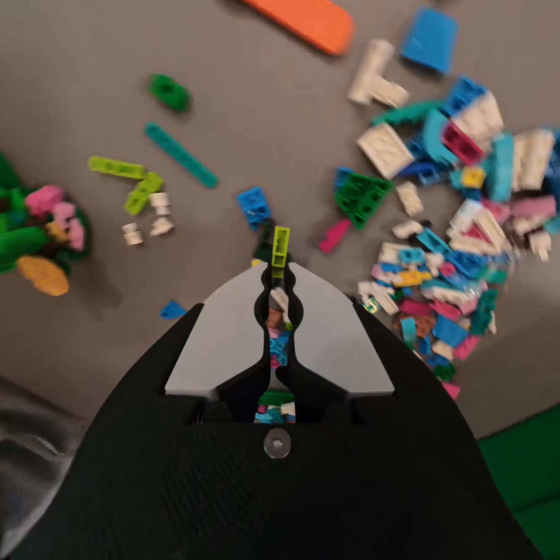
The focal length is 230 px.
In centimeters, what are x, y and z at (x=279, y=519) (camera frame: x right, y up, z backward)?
(0.0, -4.1, -4.0)

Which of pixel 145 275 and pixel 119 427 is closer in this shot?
pixel 119 427

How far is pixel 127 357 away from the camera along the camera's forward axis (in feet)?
0.74

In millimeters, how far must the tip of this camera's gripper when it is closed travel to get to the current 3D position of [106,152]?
133

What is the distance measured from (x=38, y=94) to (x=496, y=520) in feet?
0.85

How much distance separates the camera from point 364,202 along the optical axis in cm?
13.7

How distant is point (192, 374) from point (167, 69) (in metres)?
0.16

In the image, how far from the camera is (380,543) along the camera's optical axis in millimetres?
38

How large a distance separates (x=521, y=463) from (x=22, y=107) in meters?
0.43

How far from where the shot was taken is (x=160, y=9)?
0.12 metres

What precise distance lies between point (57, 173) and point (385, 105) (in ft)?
0.69

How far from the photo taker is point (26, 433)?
0.917 feet

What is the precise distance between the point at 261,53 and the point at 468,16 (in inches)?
3.84

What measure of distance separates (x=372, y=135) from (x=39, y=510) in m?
0.56

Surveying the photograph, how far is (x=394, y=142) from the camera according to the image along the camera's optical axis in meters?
0.13

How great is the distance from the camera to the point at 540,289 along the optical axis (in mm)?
155

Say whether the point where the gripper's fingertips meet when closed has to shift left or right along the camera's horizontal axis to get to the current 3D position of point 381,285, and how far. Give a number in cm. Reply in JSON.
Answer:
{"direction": "right", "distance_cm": 7.0}

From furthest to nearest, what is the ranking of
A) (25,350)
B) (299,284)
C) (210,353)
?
(25,350)
(299,284)
(210,353)

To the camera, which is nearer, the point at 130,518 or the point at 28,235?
the point at 130,518

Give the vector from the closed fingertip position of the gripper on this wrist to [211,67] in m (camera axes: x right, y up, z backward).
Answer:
(-0.036, 0.107, 0.017)

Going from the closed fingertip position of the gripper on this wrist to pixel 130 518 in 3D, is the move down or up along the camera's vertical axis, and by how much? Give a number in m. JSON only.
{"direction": "down", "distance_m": 0.049}

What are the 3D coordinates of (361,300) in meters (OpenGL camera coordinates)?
(0.059, -0.015, -0.171)

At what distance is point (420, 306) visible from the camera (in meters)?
0.16

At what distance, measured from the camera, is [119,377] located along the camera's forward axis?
0.778ft

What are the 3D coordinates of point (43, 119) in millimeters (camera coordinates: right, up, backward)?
(-147, 100, -147)

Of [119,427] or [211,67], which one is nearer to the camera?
[119,427]

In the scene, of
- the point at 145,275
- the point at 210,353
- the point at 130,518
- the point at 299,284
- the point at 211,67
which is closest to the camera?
the point at 130,518
